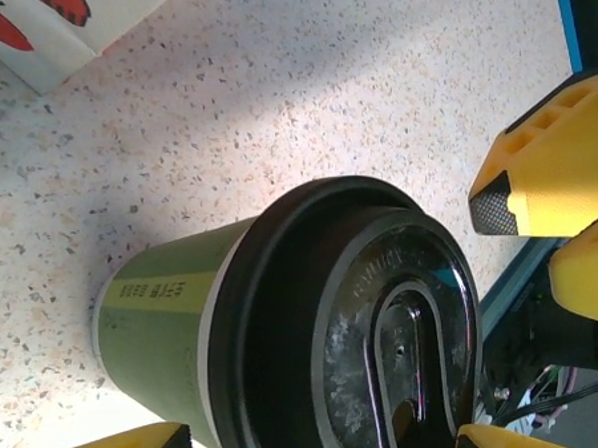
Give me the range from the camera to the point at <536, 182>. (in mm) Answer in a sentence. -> From where the picture was taken, the point at <536, 182> is about 170 mm away.
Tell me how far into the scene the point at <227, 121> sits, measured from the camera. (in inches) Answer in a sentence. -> Seen from the camera, the point at <227, 121> lies at a depth of 9.9 in.
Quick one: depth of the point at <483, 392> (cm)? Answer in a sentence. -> The z-distance from the camera to the point at <483, 392> is 39.5 cm.
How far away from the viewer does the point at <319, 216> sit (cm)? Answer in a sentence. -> In camera coordinates, the point at <319, 216> has a depth of 12.5 cm.
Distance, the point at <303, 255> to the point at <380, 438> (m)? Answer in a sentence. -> The segment joining the point at <303, 255> and the point at <380, 438> has a length of 0.046 m.
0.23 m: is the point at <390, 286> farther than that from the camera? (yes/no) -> no
